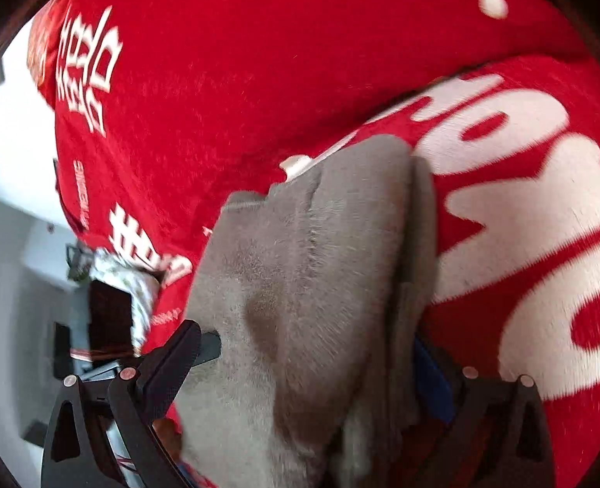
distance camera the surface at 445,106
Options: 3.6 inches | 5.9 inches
5.9 inches
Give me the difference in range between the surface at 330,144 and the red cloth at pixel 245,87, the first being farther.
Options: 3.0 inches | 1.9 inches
3.0 inches
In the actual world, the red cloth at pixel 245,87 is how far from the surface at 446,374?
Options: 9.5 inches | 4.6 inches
9.5 inches
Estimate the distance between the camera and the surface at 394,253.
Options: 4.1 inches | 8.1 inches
4.1 inches
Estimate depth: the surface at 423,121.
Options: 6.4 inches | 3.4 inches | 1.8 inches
6.4 inches
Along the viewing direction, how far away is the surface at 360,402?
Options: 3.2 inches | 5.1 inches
3.2 inches
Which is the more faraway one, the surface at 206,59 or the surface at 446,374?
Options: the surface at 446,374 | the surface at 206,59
the surface at 206,59
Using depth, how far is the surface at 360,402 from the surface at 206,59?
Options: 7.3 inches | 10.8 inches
10.8 inches
